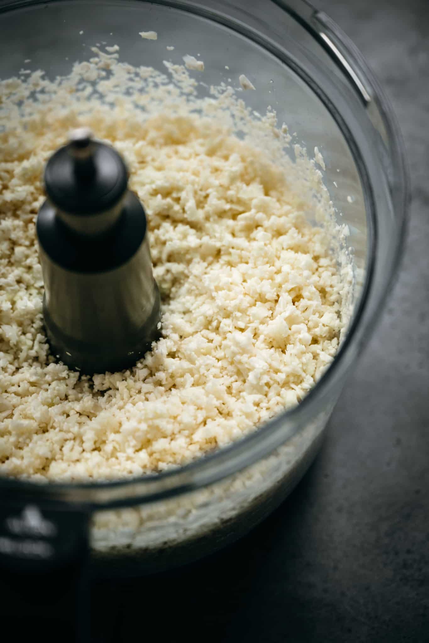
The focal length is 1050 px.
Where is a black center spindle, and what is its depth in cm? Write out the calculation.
Position in the image: (96, 259)
Endpoints: (80, 128), (107, 369)
Size in the image = sqrt((107 - 80)^2 + (369 - 128)^2) = 243 px
Real size ≈ 10.5 cm
Depth = focal length * real size / size in the image = 1050 * 10.5 / 243 = 45.4 cm
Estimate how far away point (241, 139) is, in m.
0.570
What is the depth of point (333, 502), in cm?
56.7
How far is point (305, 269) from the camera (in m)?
0.517
